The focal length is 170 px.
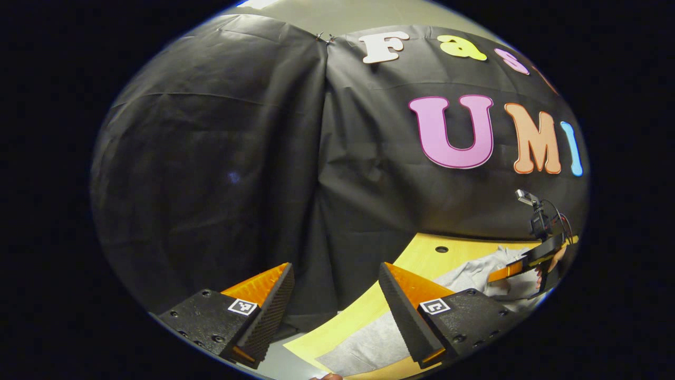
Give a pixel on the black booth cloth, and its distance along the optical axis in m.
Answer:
[237, 174], 0.399 m

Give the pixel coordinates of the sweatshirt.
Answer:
(469, 272)

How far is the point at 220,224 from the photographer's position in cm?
37.0

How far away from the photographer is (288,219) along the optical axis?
59.4 centimetres

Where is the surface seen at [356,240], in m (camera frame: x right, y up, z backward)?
(0.086, -0.242, -0.725)

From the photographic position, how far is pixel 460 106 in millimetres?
421

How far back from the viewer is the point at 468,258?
399 millimetres

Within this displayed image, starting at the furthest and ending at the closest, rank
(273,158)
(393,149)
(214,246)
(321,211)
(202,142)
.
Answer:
(321,211) → (393,149) → (273,158) → (214,246) → (202,142)

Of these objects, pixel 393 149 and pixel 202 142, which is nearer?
pixel 202 142

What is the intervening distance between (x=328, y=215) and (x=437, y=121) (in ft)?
2.06

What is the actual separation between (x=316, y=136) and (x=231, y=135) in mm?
355

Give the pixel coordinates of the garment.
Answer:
(369,343)

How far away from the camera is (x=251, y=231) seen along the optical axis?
46.5 cm

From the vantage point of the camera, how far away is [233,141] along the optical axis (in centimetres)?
37.0

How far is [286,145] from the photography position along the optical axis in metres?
0.53

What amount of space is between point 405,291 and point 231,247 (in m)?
0.49

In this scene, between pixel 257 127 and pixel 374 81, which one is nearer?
pixel 257 127

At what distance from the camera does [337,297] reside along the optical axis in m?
0.83

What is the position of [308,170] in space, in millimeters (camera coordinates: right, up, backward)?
(-109, 98, -634)

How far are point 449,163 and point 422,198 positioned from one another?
18.8cm
